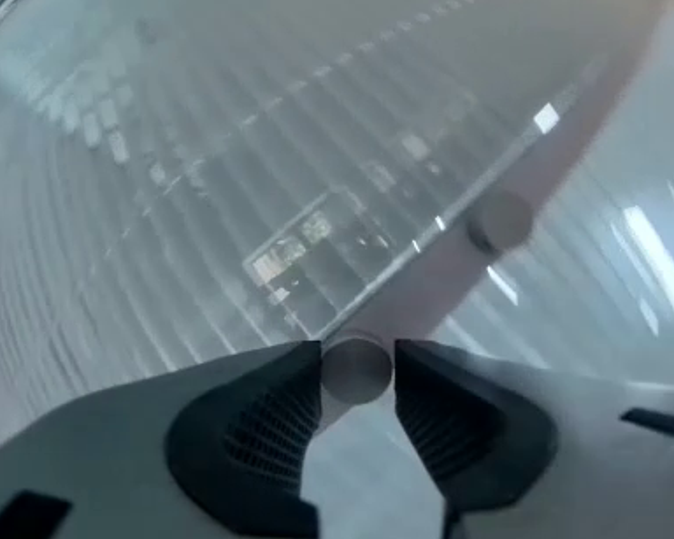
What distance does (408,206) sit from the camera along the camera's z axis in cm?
16.4

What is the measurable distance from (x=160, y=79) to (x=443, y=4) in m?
0.291

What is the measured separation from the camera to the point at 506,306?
157mm

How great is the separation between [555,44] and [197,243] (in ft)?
1.255

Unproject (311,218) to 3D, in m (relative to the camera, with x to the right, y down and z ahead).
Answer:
(-0.017, -0.032, 0.168)

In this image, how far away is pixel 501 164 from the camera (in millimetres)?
159

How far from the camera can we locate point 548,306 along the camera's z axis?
0.508 ft

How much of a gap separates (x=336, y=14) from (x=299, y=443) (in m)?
0.309

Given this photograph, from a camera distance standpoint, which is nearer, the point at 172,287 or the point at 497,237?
the point at 497,237

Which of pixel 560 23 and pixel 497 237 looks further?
pixel 560 23

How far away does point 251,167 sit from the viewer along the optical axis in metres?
0.173

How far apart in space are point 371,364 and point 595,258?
188mm

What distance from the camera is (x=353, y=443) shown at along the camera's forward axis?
162 millimetres

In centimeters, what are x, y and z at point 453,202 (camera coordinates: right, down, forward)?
(7.8, -4.2, 16.2)

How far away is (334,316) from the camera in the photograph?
16.6 cm

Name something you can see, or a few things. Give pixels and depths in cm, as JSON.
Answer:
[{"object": "small round knob", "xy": [355, 371], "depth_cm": 11.9}]

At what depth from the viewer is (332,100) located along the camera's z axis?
170 mm
